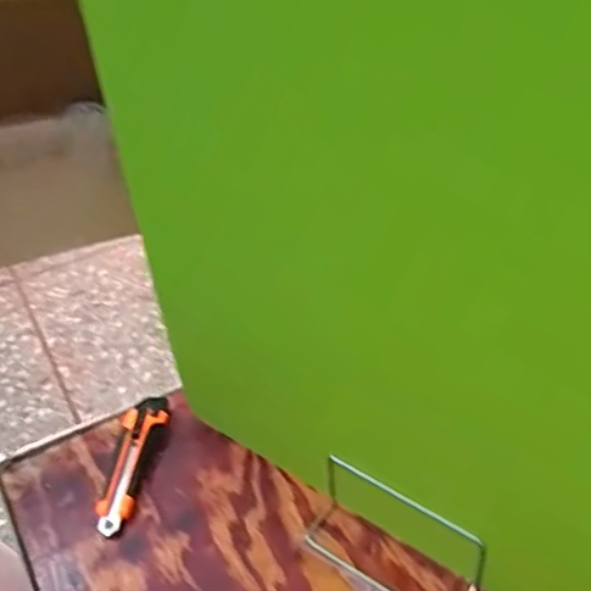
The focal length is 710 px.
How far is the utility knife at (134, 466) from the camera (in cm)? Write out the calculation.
Opposite edges: (160, 396), (104, 538)
Actual size across the view ≈ 15.3 cm
Apparent size = √((160 − 104)² + (538 − 396)²) = 153 px
Depth = focal length × actual size / apparent size = 710 × 15.3 / 153 = 71.0 cm
